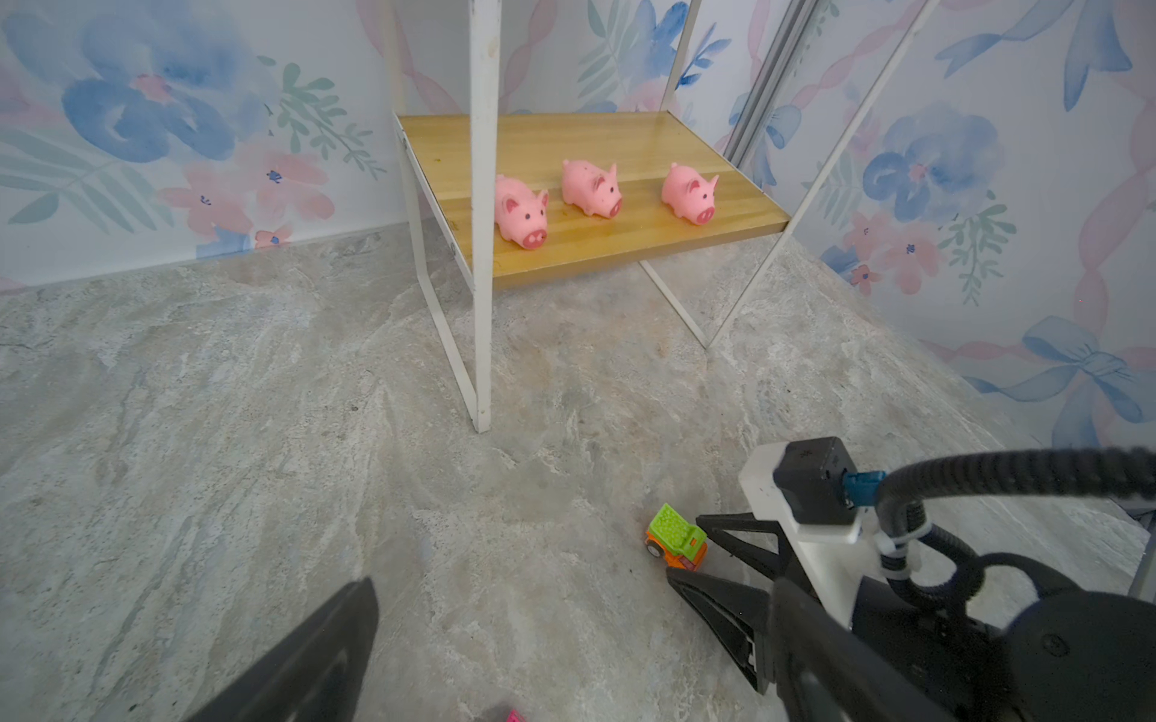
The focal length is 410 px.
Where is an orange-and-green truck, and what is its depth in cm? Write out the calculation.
Position in the image: (676, 539)
Edge pixels: (664, 559), (690, 523)
Size in pixels = sqrt((690 - 664)^2 + (559 - 523)^2) = 44 px
Real size ≈ 3.3 cm
Depth = focal length * real size / size in pixels = 410 * 3.3 / 44 = 30.8 cm
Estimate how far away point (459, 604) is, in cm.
28.4
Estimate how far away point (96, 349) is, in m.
0.34
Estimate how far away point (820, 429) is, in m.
0.44
